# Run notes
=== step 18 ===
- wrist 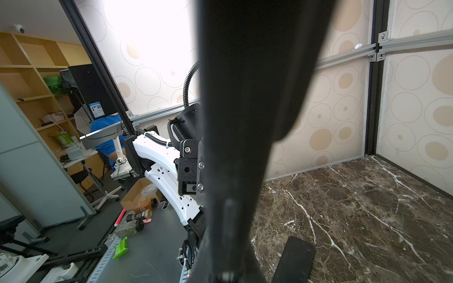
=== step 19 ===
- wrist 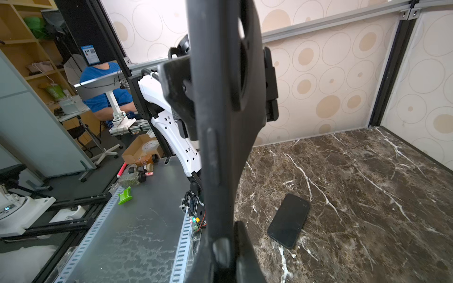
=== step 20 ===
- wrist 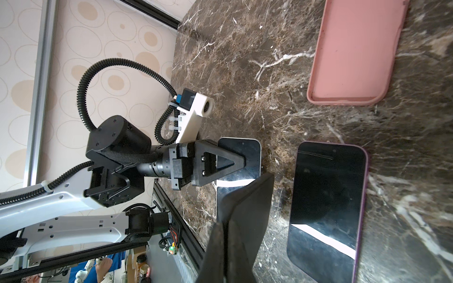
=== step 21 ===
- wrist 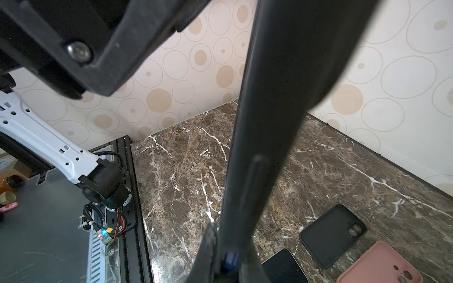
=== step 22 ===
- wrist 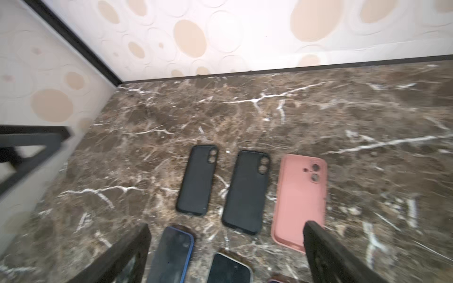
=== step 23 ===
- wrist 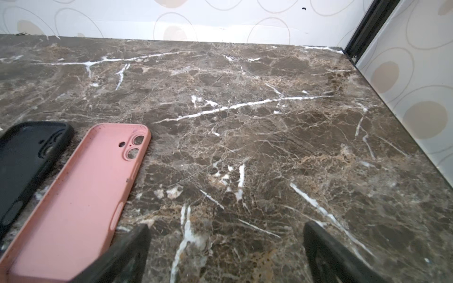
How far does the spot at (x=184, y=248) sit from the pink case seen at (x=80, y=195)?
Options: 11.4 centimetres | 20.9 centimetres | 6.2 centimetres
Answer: 11.4 centimetres
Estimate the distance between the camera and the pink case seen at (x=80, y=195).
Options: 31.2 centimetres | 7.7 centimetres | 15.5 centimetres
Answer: 15.5 centimetres
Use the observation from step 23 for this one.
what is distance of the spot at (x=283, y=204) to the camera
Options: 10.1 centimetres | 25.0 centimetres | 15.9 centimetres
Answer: 15.9 centimetres
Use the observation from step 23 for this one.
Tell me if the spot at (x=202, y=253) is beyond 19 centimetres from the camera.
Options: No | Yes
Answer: No
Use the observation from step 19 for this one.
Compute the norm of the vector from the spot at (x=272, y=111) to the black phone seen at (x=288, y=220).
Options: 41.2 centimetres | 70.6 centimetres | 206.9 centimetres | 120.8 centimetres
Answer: 41.2 centimetres
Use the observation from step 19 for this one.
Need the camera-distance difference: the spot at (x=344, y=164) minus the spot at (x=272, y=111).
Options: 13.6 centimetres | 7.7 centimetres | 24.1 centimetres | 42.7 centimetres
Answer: 42.7 centimetres
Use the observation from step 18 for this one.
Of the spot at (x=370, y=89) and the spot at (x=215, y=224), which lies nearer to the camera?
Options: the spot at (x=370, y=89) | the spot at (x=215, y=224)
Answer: the spot at (x=215, y=224)
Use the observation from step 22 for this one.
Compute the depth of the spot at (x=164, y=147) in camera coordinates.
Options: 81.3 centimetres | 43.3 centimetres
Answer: 43.3 centimetres
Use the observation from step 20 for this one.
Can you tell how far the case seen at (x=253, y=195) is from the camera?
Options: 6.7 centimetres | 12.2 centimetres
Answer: 12.2 centimetres
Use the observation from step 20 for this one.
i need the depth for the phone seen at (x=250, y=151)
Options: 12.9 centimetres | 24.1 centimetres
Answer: 24.1 centimetres
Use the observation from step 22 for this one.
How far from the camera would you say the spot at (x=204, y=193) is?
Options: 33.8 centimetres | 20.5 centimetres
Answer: 33.8 centimetres
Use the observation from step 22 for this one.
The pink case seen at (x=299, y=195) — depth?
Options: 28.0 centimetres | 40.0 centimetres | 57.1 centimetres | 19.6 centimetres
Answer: 28.0 centimetres
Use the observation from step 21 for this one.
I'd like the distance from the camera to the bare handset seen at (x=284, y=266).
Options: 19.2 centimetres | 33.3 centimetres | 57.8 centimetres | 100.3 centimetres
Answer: 33.3 centimetres
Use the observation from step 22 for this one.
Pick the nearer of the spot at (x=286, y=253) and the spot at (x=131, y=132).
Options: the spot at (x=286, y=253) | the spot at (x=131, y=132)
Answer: the spot at (x=286, y=253)
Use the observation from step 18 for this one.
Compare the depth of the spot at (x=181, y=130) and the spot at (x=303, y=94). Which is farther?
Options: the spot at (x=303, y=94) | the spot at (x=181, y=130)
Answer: the spot at (x=181, y=130)
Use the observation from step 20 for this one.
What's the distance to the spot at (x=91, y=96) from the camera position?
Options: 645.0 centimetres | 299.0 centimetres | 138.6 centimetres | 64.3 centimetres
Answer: 64.3 centimetres
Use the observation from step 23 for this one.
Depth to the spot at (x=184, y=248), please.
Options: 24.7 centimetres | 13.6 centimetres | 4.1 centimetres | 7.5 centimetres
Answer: 13.6 centimetres
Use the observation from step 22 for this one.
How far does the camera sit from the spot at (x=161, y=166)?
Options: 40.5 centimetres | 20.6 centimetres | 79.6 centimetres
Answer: 40.5 centimetres
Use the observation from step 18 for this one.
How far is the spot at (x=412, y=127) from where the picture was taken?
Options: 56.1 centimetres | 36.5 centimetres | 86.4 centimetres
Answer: 56.1 centimetres
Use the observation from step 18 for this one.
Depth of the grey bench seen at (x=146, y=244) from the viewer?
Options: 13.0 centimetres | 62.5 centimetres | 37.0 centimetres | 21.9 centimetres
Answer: 62.5 centimetres
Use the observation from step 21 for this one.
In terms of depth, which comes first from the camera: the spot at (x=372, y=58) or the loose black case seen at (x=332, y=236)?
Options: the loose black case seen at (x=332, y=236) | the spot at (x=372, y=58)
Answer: the loose black case seen at (x=332, y=236)
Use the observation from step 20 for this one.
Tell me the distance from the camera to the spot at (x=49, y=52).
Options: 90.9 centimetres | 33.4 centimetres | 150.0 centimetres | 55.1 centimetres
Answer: 55.1 centimetres
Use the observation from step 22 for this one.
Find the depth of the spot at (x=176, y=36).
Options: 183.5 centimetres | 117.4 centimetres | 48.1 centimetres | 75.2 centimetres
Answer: 48.1 centimetres
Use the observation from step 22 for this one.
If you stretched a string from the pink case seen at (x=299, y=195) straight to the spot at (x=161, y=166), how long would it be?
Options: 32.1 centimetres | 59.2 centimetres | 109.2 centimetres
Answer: 32.1 centimetres
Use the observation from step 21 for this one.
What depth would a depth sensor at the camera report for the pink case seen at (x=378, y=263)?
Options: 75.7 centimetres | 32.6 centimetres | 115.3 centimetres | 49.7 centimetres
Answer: 32.6 centimetres
